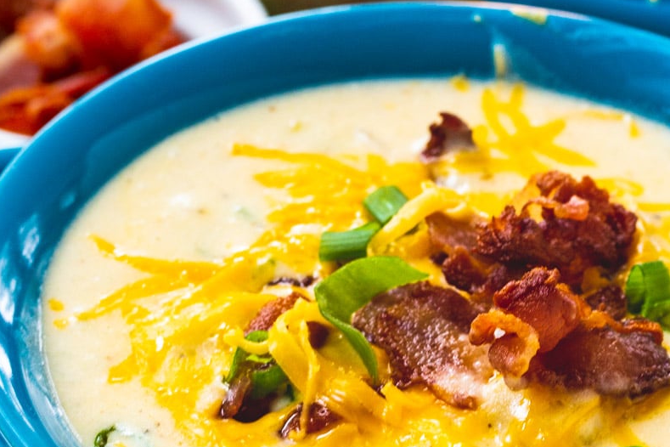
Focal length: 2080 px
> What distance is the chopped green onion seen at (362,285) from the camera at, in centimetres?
29.2 cm
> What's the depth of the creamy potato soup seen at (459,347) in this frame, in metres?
0.282 m
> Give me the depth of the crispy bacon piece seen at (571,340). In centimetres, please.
28.1 cm
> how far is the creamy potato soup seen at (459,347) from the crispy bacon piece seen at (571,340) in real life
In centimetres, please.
1.5 cm
